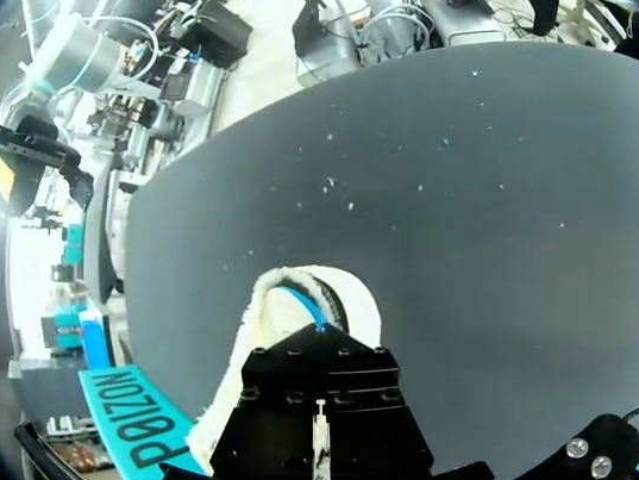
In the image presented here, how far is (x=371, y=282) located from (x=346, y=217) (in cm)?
4.7

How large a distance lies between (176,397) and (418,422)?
0.371 m

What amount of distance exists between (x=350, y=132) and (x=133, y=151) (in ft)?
10.557

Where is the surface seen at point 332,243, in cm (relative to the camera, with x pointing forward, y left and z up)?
(17.5, -0.9, -0.3)

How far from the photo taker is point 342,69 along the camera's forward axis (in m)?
0.759

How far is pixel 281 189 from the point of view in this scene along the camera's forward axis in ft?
0.671

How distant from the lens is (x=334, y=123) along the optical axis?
0.599 ft

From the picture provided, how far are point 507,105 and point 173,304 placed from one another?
0.416m

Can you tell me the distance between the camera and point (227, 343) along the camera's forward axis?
0.229 meters

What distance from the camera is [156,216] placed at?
354 millimetres

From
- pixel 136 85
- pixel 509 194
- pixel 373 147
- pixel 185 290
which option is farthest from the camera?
pixel 136 85

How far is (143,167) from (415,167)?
128.75 inches

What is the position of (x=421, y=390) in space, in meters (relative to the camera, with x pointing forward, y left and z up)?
(0.131, -0.065, -0.097)

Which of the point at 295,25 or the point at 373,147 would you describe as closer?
the point at 373,147

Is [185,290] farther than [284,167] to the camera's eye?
Yes

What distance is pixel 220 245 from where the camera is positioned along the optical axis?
0.797ft

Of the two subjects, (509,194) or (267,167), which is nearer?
(509,194)

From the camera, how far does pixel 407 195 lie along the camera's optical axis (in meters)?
0.150

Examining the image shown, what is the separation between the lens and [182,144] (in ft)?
5.628

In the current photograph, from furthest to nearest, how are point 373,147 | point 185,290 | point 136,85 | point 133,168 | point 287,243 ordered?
point 133,168, point 136,85, point 185,290, point 287,243, point 373,147

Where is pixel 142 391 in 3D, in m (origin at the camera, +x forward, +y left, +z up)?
(0.319, 0.334, -0.284)

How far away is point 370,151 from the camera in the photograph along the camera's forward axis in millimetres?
165

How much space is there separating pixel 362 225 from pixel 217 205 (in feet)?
0.546
